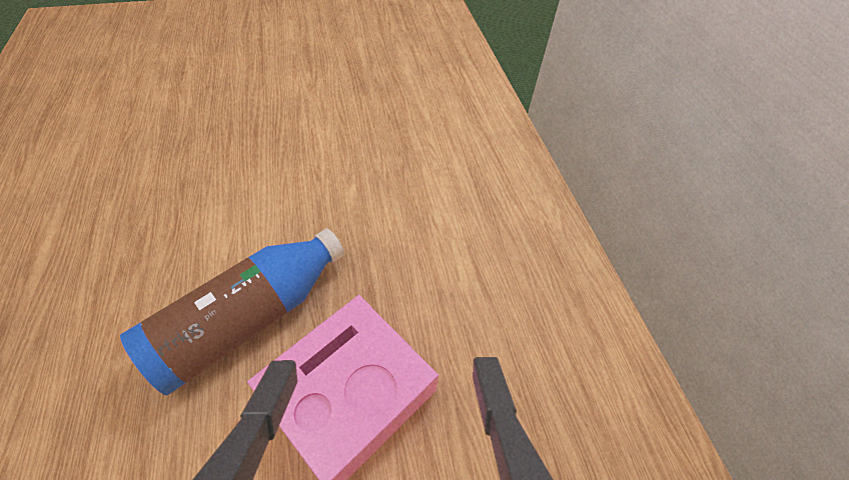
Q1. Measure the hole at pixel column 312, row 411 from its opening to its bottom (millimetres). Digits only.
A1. 4

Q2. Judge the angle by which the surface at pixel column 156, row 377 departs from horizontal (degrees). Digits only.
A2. 59

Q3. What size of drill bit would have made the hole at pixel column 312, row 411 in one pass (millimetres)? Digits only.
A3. 26

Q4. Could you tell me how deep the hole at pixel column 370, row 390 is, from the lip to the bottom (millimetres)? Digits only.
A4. 3

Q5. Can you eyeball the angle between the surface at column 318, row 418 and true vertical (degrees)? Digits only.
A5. 90

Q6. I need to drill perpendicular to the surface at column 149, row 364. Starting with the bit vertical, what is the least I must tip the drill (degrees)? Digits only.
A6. 37

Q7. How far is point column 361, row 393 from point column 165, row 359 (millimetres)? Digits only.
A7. 144

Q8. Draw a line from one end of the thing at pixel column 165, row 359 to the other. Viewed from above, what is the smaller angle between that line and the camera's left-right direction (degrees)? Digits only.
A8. 42

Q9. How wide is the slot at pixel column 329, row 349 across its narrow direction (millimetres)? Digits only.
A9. 9

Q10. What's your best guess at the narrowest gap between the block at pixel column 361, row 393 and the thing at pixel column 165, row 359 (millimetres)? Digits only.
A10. 36

